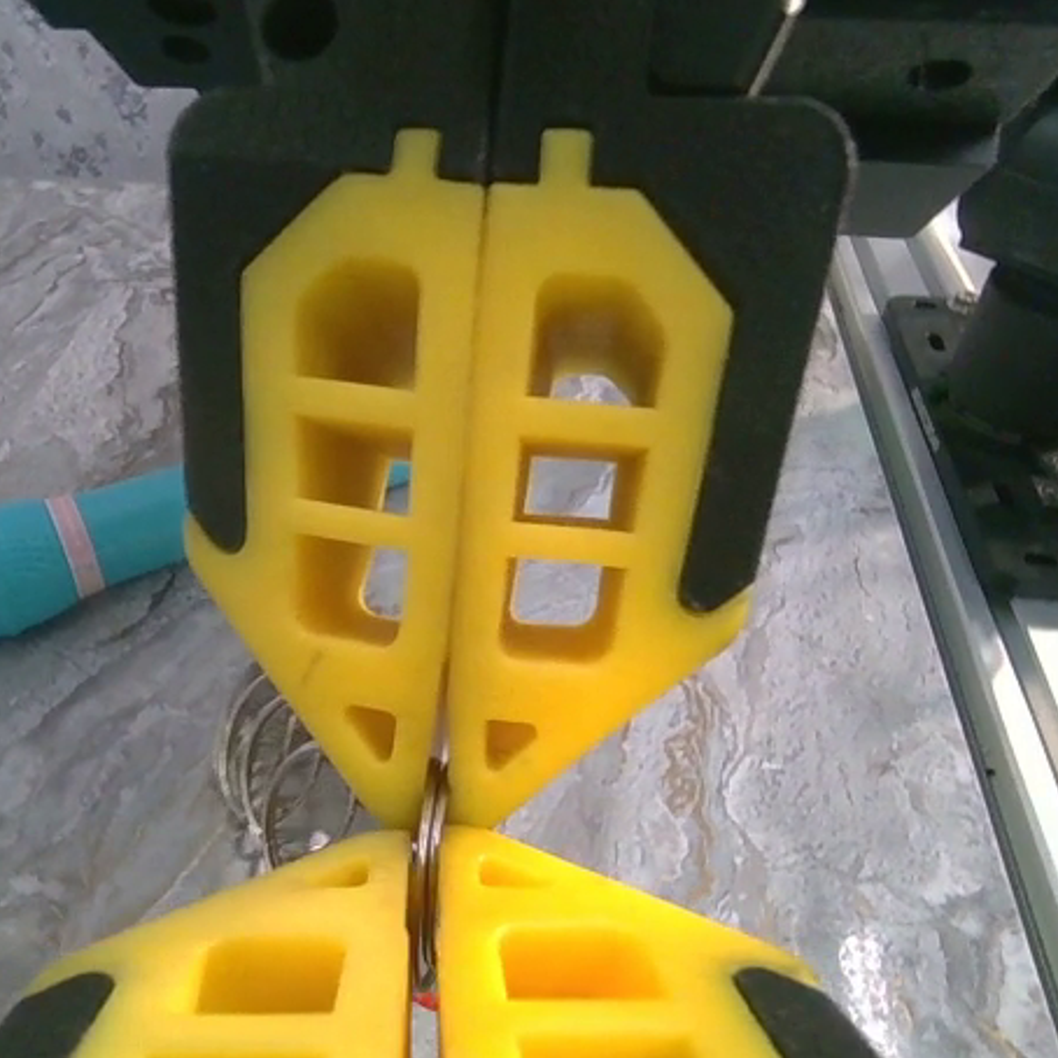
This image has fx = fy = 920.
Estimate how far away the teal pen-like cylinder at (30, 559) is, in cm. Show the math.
Real span ~ 4.1 cm
Edge pixels: (16, 503), (45, 620)
Span in pixels = sqrt((45 - 16)**2 + (620 - 503)**2) = 121 px
Distance from the camera = focal length * real span / span in pixels = 920 * 4.1 / 121 = 31.2 cm
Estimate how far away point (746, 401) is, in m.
0.073
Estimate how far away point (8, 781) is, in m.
0.280
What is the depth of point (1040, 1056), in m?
0.214
